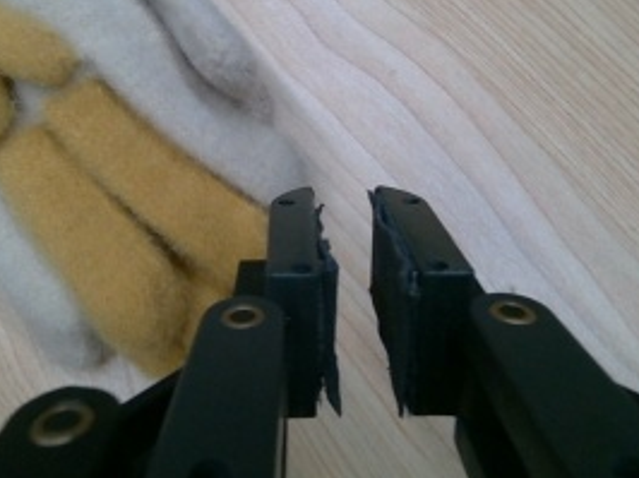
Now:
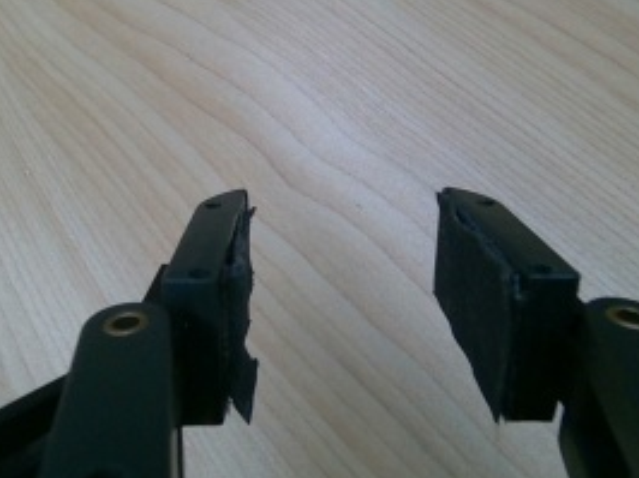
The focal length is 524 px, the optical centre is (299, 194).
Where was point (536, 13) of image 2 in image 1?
out of view
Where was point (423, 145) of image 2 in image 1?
[464, 18]
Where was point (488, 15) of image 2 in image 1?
out of view
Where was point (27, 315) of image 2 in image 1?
hidden
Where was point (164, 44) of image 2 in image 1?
out of view
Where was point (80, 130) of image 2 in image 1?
out of view
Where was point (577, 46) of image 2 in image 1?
out of view
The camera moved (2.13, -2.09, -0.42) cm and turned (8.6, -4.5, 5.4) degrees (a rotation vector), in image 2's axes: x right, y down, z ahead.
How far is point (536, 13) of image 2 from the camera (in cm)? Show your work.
In image 1: out of view, so can't triangulate
Estimated depth: about 20.3 cm
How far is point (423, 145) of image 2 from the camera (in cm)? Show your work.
In image 1: (464, 18)
Lens distortion: small
With the camera's turn undone = (464, 18) rotated by (-8.6, 4.5, -5.4) degrees = (489, 82)
Parallax in x = 489 - 423 = 66 px
Pixels from centre = 489 - 299 = 190 px
Depth = (focal length * move right - pixels from centre * move ahead) / parallax = (524 * 2.13 - 190 * (-0.42)) / 66 = (1116.12 - (-79.8)) / 66 = 1195.92 / 66 = 18.1 cm
